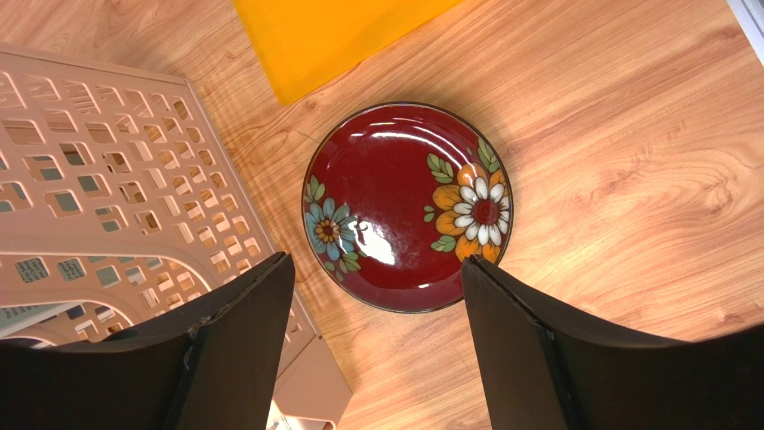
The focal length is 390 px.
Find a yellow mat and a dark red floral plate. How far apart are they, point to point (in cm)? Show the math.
Yellow mat: at (332, 37), depth ≈ 29.4 cm
Dark red floral plate: at (394, 197), depth ≈ 29.4 cm
Gap in the image plane ≈ 13.2 cm
Depth gap = 29.4 − 29.4 = 0.0 cm
Distance = √(gap in the image plane² + depth gap²) = √(13.2² + 0.0²) = 13.2 cm
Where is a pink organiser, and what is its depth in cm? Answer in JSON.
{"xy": [91, 180], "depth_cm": 21.6}
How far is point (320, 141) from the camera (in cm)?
31.3
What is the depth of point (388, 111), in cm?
27.4
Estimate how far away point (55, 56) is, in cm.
22.8
